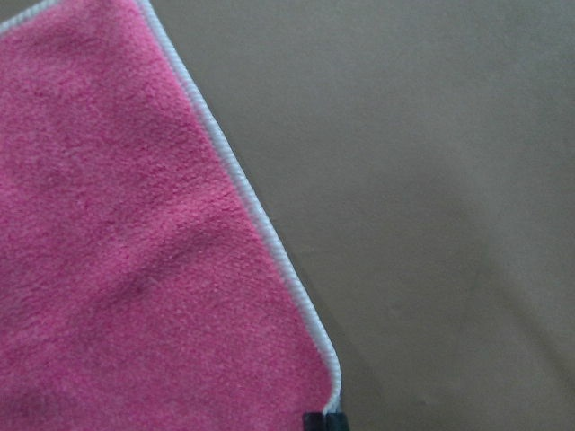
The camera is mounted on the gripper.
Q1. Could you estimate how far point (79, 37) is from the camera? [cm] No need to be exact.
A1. roughly 18 cm

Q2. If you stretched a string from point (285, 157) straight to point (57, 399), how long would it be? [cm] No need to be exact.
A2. roughly 14 cm

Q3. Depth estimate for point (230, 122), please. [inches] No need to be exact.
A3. roughly 7 in

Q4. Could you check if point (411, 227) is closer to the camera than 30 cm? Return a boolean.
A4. true

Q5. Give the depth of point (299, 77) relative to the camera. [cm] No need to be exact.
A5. roughly 17 cm

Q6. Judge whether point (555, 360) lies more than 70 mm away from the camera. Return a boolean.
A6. true

